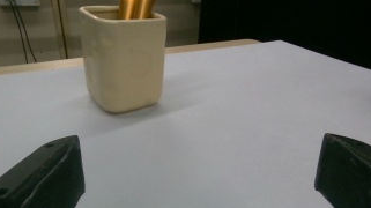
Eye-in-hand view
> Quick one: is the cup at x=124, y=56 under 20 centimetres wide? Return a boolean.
True
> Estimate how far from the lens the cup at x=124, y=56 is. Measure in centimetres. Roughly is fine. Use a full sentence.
Measured from the camera, the cup at x=124, y=56 is 26 centimetres away.
